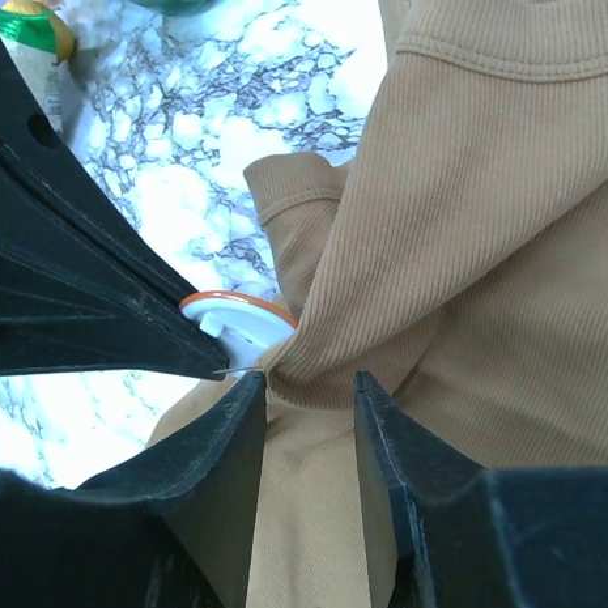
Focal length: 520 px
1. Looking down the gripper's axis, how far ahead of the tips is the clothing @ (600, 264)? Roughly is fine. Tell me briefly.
Around 34mm to go.
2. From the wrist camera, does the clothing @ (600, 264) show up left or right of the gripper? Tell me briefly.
Right!
